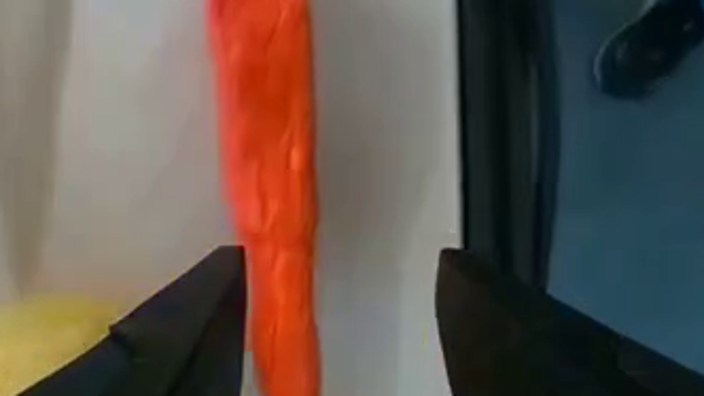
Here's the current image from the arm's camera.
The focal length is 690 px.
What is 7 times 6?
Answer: 42
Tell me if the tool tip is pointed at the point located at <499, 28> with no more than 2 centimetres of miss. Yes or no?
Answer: No
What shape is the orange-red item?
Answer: It is long and narrow, like a strip.
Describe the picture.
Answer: A blurry close-up shows a long orange-red item on a pale surface between two dark gripper fingers, with something yellow at the lower left and a black strip and blue area on the right.
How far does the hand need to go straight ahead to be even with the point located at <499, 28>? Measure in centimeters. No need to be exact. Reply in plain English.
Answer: 10 centimetres.
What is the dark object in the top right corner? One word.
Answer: Shoe
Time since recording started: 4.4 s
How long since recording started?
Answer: 4.4 s
